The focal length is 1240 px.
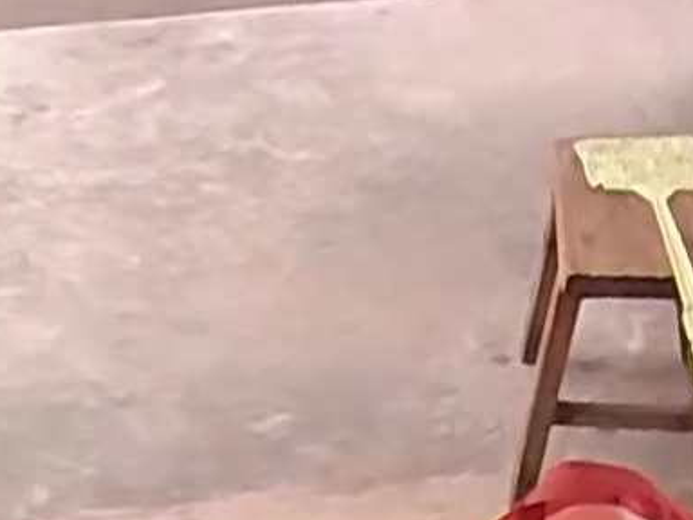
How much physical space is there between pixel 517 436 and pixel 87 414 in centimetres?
51.3

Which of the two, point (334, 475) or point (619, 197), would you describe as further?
point (334, 475)

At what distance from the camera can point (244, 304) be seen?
5.338 ft

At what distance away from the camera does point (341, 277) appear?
1.65 m

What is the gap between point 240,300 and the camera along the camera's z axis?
5.370 feet

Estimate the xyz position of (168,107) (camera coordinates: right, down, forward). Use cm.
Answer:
(-30.7, -26.3, 214.1)

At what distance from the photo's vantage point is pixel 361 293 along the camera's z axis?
160.7 cm

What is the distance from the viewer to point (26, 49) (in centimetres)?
245.7

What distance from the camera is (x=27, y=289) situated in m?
1.73

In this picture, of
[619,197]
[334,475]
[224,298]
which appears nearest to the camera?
[619,197]

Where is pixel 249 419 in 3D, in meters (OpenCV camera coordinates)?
(-0.113, 0.187, 1.435)

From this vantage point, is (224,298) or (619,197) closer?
(619,197)

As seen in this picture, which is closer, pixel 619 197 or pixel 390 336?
pixel 619 197

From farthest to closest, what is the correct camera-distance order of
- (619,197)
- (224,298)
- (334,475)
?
1. (224,298)
2. (334,475)
3. (619,197)

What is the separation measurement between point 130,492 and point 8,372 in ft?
0.90

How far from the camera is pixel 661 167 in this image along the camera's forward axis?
4.057 ft

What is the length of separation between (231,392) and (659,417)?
51.9cm

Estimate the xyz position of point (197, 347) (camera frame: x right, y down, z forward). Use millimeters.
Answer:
(-187, 110, 1542)

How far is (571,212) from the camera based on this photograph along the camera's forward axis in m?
1.20

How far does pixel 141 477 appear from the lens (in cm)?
139.4

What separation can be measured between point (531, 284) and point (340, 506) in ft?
1.43

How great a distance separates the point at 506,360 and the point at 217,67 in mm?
1024

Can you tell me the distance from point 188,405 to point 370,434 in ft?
0.74
